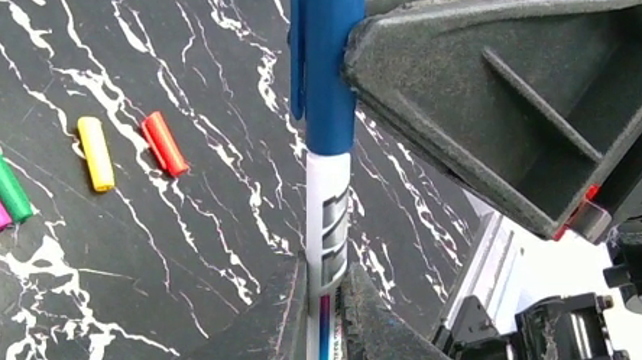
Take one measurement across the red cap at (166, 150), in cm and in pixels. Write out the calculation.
Real size ≈ 4.1 cm
Endpoints: (148, 117), (179, 174)
Size in the image = √((179 − 148)² + (174 − 117)²) = 65 px
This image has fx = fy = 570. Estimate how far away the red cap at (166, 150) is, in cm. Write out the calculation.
Distance from the camera = focal length × real size / size in the image = 570 × 4.1 / 65 = 36.0 cm
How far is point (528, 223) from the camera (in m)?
0.149
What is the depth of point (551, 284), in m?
0.779
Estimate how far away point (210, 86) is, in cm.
42.6
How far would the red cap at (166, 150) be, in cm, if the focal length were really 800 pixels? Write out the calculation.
Distance from the camera = focal length × real size / size in the image = 800 × 4.1 / 65 = 50.5 cm
